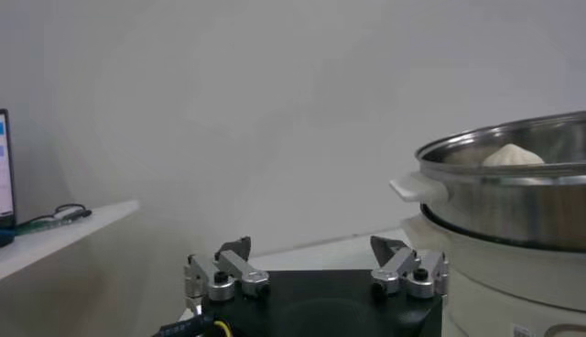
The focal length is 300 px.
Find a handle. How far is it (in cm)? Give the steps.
Location: (417, 189)
Edge pixels: (391, 187), (445, 187)
Size in the image = 445 − 391 = 54 px
True size ≈ 6.1 cm
Depth = focal length × true size / size in the image = 300 × 6.1 / 54 = 33.9 cm
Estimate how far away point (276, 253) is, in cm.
72.4
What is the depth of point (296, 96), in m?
0.661
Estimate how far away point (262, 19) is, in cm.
63.6
